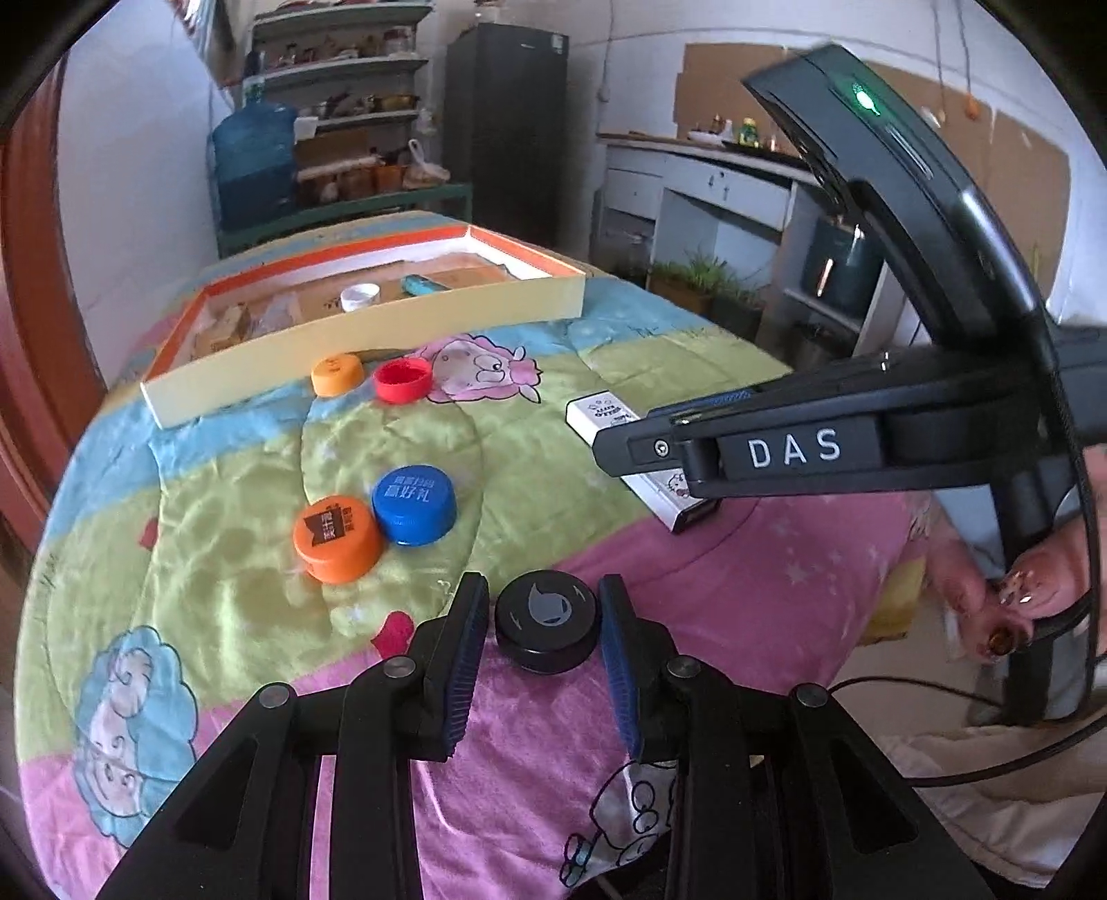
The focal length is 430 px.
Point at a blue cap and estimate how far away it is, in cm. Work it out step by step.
Position in the image: (414, 502)
Opposite edges: (374, 514), (456, 497)
Apparent size = √((456 - 374)² + (514 - 497)²) = 84 px
True size ≈ 2.8 cm
Depth = focal length × true size / apparent size = 430 × 2.8 / 84 = 14.3 cm
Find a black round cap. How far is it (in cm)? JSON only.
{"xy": [545, 629], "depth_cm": 10.6}
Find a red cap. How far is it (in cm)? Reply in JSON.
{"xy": [402, 380], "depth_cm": 20.9}
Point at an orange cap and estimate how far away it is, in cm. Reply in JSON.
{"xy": [337, 537], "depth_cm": 12.4}
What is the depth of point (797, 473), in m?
0.068
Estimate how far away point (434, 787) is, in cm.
8.0
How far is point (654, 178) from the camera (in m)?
1.211
